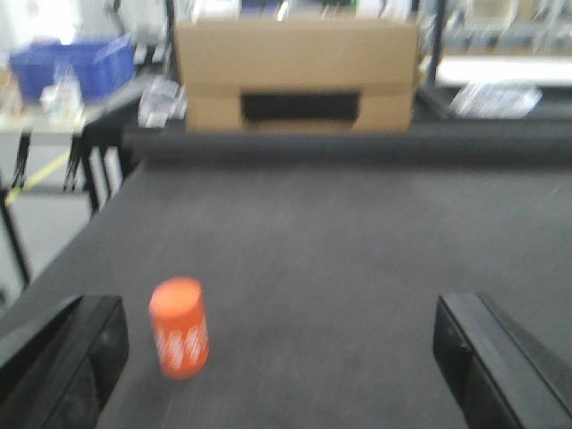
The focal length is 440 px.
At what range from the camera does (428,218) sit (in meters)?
0.71

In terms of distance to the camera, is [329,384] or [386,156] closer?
[329,384]

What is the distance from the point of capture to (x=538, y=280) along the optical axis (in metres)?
0.57

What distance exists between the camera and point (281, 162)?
0.92 meters

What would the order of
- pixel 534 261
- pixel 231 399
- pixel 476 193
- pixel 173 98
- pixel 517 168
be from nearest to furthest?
pixel 231 399
pixel 534 261
pixel 476 193
pixel 517 168
pixel 173 98

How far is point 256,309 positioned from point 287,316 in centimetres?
3.7

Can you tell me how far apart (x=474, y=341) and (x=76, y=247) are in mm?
673

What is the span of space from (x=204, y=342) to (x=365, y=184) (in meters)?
0.49

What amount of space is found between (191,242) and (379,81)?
486 mm

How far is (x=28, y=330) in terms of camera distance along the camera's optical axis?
9.3cm

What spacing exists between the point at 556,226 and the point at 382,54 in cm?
42.2

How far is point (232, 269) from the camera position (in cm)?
59.5

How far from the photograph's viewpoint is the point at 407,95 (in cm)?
89.1

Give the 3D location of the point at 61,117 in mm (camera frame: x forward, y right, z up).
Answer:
(1406, -682, 247)

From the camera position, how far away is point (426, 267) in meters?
0.59

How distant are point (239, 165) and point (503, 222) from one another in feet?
1.65

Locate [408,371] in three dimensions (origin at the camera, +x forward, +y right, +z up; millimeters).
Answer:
(438, 129, -172)

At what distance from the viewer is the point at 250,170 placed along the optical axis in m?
0.91

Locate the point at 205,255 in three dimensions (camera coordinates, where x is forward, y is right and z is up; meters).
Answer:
(0.629, -0.103, -0.084)

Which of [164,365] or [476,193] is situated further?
[476,193]

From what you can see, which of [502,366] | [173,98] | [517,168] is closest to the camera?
[502,366]

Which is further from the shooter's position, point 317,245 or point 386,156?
point 386,156

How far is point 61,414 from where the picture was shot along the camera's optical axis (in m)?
0.08
